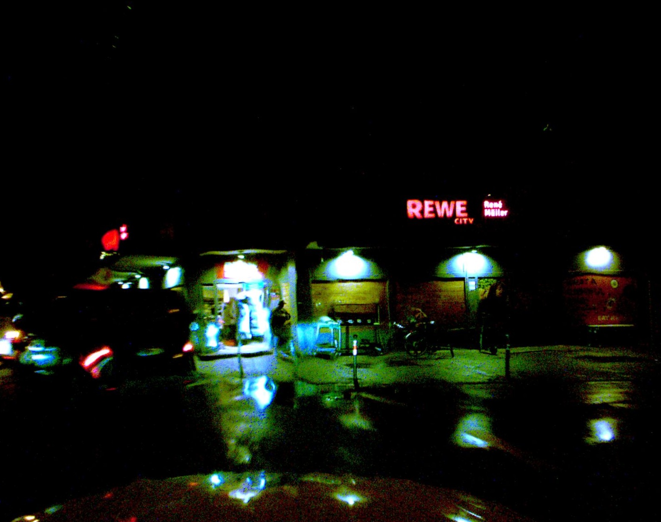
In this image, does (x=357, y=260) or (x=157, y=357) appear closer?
(x=157, y=357)

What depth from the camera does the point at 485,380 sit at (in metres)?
9.47

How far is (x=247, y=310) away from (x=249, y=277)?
2.90 meters

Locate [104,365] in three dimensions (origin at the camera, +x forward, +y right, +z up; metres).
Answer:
(6.09, -3.31, -1.50)

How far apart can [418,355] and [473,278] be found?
160 inches

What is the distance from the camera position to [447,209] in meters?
14.1

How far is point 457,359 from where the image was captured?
12647 millimetres

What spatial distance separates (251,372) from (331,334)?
4.48 m

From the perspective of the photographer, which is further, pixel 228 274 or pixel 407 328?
pixel 228 274

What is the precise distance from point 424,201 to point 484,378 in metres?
6.02

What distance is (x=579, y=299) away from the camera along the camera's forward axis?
55.9ft

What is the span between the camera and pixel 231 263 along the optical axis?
15.4 m

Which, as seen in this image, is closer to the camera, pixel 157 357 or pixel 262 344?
pixel 157 357

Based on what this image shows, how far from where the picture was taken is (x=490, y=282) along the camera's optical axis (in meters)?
16.4

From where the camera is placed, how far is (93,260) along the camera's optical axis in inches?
1126

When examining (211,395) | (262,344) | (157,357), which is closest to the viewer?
(157,357)

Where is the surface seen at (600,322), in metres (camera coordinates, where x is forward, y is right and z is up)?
(17.11, 9.28, -2.17)

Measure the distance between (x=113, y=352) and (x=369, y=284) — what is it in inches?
403

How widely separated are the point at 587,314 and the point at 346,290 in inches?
338

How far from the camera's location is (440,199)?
1639 cm

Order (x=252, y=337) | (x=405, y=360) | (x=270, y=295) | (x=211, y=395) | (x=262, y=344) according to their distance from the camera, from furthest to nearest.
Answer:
(x=252, y=337) > (x=262, y=344) > (x=270, y=295) > (x=211, y=395) > (x=405, y=360)

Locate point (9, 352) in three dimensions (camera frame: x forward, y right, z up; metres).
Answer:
(13.64, -10.91, -3.03)

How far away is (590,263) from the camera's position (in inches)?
682
